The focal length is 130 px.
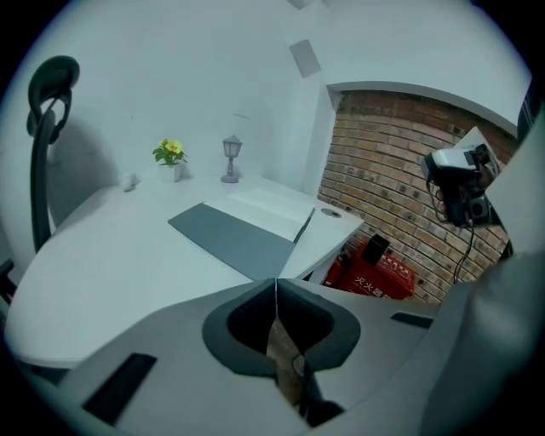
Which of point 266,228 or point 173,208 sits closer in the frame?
point 266,228

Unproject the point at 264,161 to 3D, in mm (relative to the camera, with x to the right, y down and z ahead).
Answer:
(-52, -319, 702)

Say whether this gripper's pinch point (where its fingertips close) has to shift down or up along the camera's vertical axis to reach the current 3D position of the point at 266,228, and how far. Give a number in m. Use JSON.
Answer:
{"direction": "up", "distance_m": 0.034}

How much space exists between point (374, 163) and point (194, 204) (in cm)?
85.1

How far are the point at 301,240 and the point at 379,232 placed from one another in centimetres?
69.3

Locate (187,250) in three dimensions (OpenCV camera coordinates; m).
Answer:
(-0.110, 0.044, 0.145)

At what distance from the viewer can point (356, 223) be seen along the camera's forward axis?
1.089 feet

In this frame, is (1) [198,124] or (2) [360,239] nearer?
(1) [198,124]

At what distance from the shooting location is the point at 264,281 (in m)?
0.097

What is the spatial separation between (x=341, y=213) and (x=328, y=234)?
0.184 meters

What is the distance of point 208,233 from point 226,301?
0.431ft

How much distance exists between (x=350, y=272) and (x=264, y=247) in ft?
2.104

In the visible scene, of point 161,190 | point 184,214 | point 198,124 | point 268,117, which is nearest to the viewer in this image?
point 184,214

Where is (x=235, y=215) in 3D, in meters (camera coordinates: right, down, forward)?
(-0.071, -0.003, 0.234)

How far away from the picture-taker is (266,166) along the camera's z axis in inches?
28.64

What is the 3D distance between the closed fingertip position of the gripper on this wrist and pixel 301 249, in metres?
0.084

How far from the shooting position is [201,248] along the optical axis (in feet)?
0.505

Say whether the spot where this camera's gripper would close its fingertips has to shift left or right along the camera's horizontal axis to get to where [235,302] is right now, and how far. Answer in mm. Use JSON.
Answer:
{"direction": "left", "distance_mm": 30}

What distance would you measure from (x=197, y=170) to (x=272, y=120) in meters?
0.474

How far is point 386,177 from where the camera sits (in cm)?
54.6

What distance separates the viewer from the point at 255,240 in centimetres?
18.2

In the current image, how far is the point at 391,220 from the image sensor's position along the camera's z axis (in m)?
0.557

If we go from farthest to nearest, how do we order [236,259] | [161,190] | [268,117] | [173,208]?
[268,117], [161,190], [173,208], [236,259]

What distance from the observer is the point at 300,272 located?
0.480 ft

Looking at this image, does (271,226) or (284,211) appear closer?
(271,226)

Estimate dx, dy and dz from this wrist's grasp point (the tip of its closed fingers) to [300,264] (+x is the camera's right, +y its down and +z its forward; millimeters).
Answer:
(27, 9, 50)

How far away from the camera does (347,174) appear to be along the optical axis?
0.714 meters
